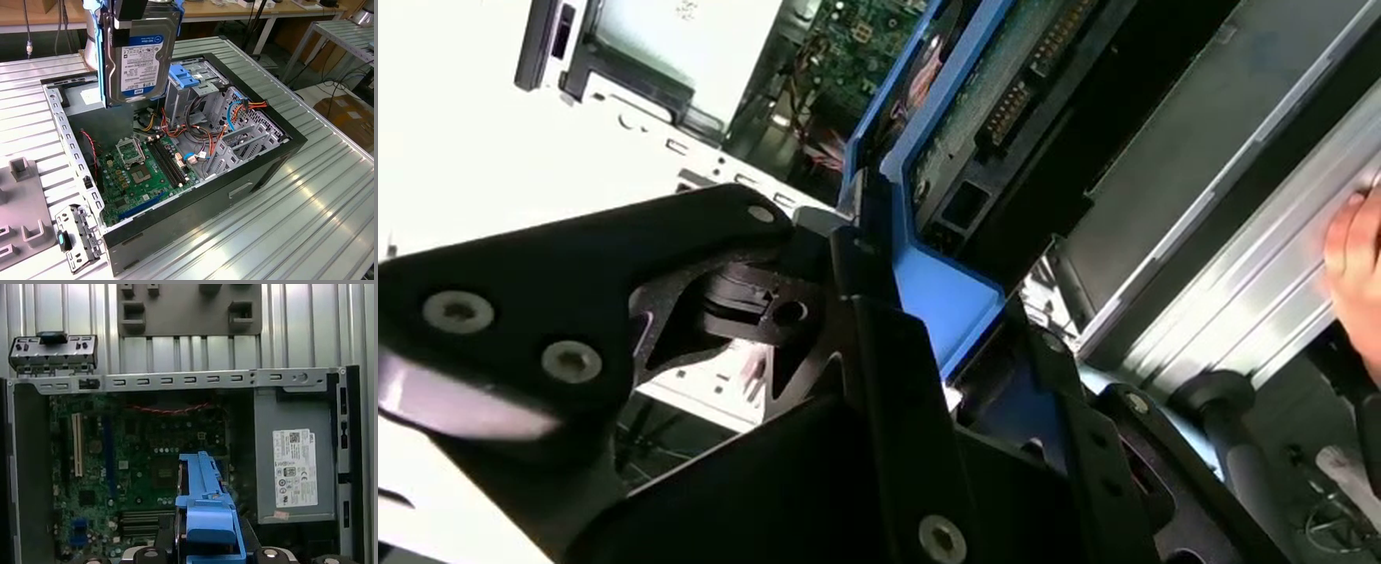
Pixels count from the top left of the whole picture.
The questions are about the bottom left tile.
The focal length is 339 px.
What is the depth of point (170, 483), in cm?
47.4
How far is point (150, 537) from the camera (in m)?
0.470
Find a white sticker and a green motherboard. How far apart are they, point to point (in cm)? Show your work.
White sticker: pixel (296, 467), depth ≈ 33.8 cm
Green motherboard: pixel (125, 464), depth ≈ 47.0 cm
Offset in the image plane ≈ 19.6 cm
Depth offset = 47.0 − 33.8 = 13.2 cm
Distance = √(offset in the image plane² + depth offset²) = √(19.6² + 13.2²) = 23.6 cm
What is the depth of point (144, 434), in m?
0.472
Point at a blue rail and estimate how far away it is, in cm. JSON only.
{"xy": [207, 507], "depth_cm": 13.1}
